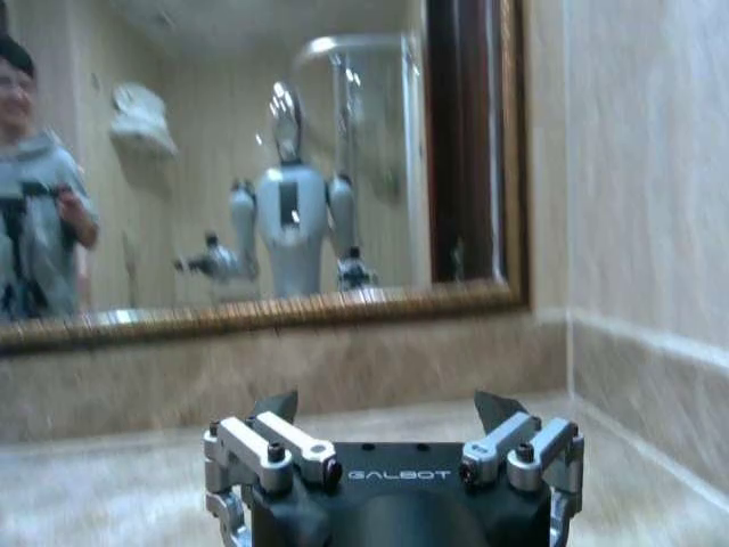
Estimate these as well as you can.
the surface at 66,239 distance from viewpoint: 43.4 in
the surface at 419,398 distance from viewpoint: 27.7 in
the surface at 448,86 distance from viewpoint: 43.7 in
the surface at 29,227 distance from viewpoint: 41.5 in
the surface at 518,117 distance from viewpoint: 27.9 in
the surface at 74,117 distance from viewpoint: 48.2 in
